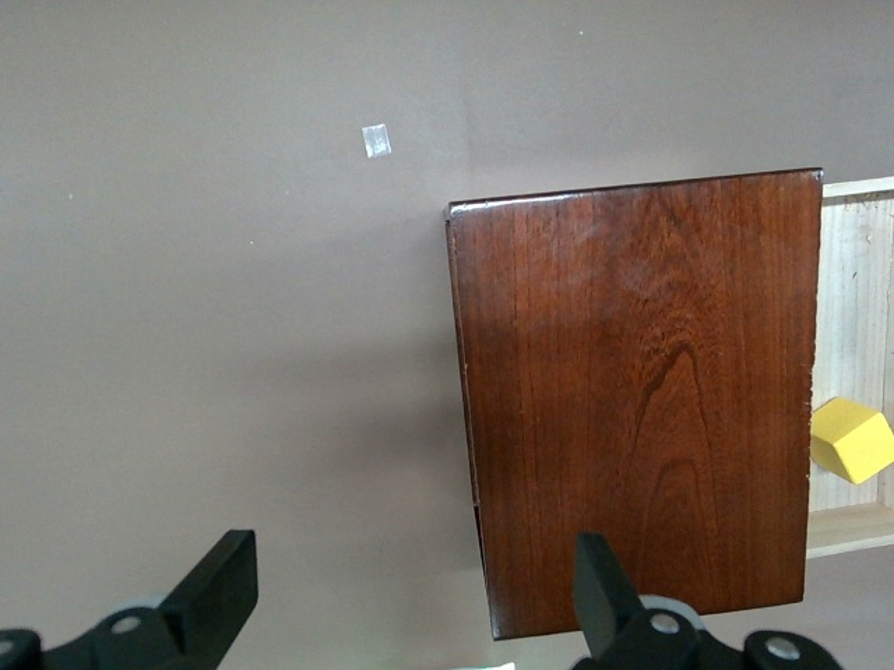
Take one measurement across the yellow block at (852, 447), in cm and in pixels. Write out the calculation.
True size ≈ 7.0 cm
Edges: (852, 402), (852, 482)
Apparent size = 482 − 402 = 80 px
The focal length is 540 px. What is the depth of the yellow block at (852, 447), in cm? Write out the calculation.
Distance from the camera = focal length × true size ÷ apparent size = 540 × 7.0 ÷ 80 = 47.2 cm
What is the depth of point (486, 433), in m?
0.39
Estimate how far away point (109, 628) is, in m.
0.11
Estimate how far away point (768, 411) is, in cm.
40.0
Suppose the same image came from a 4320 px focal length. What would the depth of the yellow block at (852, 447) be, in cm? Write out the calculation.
Distance from the camera = focal length × true size ÷ apparent size = 4320 × 7.0 ÷ 80 = 378.0 cm
